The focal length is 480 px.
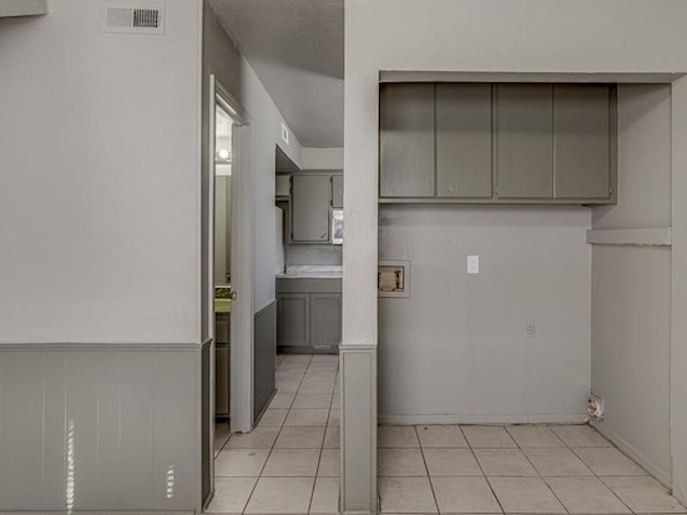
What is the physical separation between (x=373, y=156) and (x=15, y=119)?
1687mm

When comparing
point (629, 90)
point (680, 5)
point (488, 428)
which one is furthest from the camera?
point (488, 428)

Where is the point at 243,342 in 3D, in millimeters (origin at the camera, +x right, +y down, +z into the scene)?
(-679, 578, 3349)

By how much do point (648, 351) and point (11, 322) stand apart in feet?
10.7

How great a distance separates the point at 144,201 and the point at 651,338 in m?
2.75

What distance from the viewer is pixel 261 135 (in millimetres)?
3641

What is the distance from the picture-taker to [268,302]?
397 cm

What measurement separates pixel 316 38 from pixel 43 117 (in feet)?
4.82

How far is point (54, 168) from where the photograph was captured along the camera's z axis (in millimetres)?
2318

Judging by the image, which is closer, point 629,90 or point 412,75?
point 412,75

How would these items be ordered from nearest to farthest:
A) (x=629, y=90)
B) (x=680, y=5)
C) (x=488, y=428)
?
(x=680, y=5), (x=629, y=90), (x=488, y=428)

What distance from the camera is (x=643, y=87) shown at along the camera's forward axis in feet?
8.68

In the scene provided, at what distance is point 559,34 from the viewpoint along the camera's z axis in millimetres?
2209

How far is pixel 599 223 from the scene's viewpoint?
318 centimetres

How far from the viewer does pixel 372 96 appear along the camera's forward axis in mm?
2265

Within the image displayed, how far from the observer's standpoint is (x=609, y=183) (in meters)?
2.96

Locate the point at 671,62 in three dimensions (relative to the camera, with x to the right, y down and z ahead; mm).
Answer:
(1553, -921, 2197)

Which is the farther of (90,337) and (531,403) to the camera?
(531,403)

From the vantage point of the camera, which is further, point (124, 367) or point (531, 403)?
point (531, 403)

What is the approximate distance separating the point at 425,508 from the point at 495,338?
4.55 feet

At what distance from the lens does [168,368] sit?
2.32 meters

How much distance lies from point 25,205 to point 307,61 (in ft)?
5.99

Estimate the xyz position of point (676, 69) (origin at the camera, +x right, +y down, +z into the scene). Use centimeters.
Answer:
(158, -89, 220)
